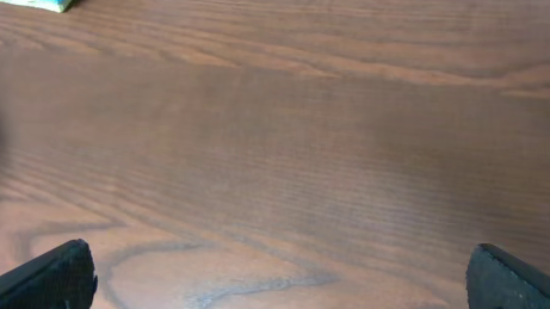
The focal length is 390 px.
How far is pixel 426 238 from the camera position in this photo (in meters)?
0.30

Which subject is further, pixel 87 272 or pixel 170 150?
pixel 170 150

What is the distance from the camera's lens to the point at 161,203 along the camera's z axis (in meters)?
0.36

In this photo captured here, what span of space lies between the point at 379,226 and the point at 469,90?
0.15 m

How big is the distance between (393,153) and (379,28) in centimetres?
13.8

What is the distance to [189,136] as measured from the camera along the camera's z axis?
38.0 cm

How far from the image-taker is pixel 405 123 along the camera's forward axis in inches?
13.28

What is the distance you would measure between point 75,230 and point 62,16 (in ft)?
1.00

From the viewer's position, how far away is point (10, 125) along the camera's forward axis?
1.440 ft

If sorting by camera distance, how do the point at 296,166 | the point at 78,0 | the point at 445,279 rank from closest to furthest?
1. the point at 445,279
2. the point at 296,166
3. the point at 78,0

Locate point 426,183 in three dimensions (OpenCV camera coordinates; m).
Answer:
(0.122, 0.023, 0.313)

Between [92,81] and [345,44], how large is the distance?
287mm

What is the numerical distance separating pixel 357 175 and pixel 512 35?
0.652 feet

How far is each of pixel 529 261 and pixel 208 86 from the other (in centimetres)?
31.4

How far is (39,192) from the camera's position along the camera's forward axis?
391mm

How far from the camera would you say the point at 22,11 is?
20.58 inches

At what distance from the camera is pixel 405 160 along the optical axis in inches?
12.77

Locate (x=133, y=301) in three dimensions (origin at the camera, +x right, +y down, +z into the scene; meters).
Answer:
(-0.117, 0.121, 0.326)

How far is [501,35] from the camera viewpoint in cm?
35.1

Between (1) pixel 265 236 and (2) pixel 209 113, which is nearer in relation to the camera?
(1) pixel 265 236

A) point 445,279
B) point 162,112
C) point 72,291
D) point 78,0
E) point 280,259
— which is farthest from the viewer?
point 78,0

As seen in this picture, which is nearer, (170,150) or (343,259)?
(343,259)

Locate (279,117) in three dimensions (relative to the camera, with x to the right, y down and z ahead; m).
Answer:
(0.005, -0.035, 0.366)
